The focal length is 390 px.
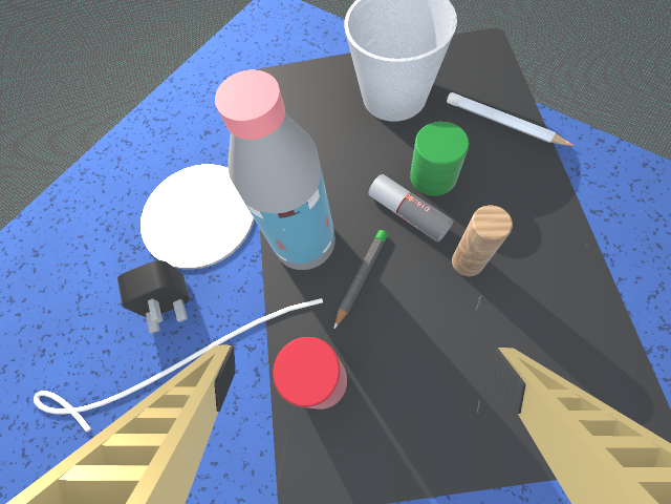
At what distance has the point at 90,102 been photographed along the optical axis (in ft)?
5.010

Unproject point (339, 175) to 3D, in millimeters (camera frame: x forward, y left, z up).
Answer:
(349, -3, 68)

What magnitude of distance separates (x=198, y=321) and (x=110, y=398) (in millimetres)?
81

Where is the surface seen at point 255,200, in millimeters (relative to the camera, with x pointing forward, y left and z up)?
(217, 45, 29)

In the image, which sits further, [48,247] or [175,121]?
[175,121]

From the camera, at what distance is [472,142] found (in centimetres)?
35.0

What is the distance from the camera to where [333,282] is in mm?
311

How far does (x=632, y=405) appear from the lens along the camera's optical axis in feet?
0.852

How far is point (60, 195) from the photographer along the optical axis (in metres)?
0.368

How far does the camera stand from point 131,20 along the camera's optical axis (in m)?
1.695

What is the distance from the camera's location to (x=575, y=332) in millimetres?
281

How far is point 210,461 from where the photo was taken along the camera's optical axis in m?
0.269

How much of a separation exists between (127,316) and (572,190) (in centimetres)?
37.9

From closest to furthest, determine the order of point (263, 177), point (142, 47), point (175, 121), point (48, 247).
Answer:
point (263, 177)
point (48, 247)
point (175, 121)
point (142, 47)

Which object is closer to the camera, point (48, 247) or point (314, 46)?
point (48, 247)

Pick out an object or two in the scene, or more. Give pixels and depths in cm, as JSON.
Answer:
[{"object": "pencil", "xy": [361, 276], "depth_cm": 30.3}, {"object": "charger", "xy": [154, 292], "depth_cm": 27.8}, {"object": "bottle", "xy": [276, 170], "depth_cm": 20.2}, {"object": "battery", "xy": [410, 207], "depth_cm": 30.8}, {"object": "cylinder", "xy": [309, 374], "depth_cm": 21.9}]

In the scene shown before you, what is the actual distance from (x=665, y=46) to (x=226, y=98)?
6.024 feet

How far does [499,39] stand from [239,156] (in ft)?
1.097
